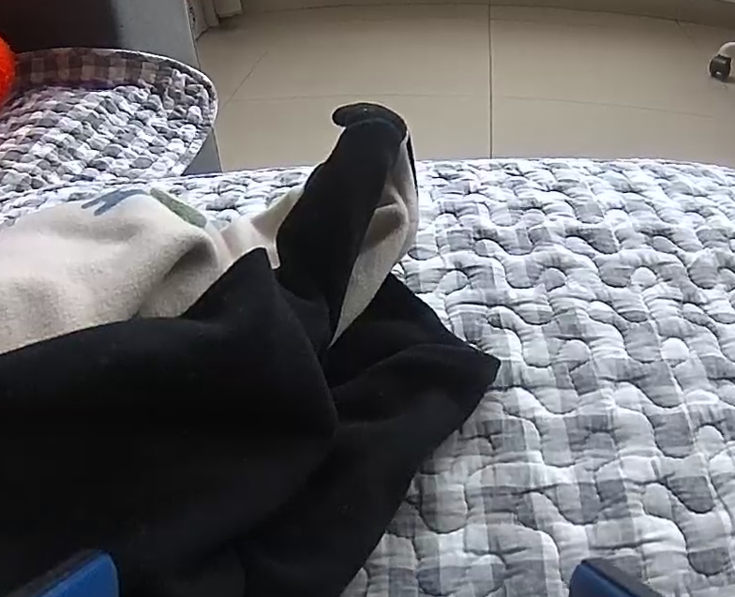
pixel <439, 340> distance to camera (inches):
11.1
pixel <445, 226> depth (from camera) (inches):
14.5
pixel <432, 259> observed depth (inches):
13.6
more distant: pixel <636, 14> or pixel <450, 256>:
pixel <636, 14>
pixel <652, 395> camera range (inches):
10.6
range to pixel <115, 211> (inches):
9.5
